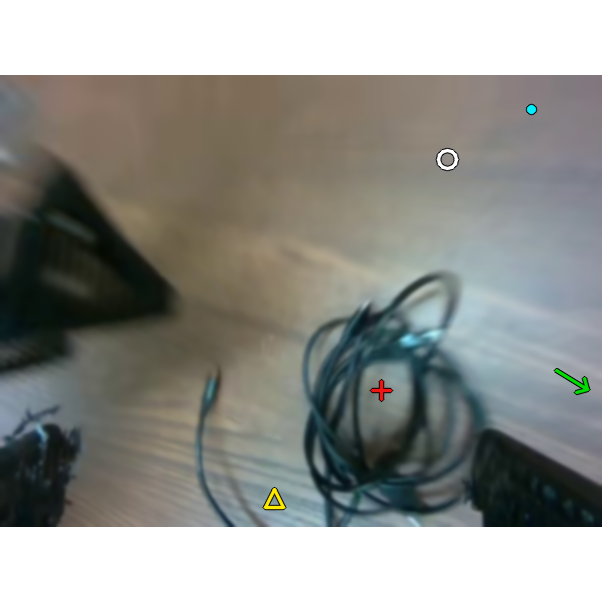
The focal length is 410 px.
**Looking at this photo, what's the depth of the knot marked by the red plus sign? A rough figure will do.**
That's 31 cm.

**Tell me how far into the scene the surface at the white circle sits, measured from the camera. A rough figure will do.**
I'd say 32 cm.

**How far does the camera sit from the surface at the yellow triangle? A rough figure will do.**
The camera is 32 cm from the surface at the yellow triangle.

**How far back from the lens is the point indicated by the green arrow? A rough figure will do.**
The camera is 28 cm from the point indicated by the green arrow.

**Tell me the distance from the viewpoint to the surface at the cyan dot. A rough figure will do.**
It's about 31 cm away.

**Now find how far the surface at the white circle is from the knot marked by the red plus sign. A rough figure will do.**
It's about 19 cm.

